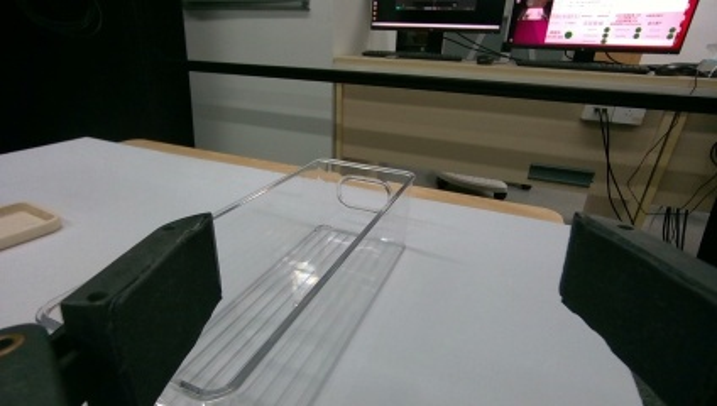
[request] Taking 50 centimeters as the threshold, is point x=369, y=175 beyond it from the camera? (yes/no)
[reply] No.
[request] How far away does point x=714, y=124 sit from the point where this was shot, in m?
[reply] Approximately 1.104 meters.
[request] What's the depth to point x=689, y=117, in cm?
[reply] Approximately 112.1 centimeters.
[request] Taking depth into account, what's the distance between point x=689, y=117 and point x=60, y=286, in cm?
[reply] Approximately 154.2 centimeters.
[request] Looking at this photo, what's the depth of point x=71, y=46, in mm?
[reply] Approximately 1293 millimeters.
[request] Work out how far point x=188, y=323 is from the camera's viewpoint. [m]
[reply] Approximately 0.078 meters.
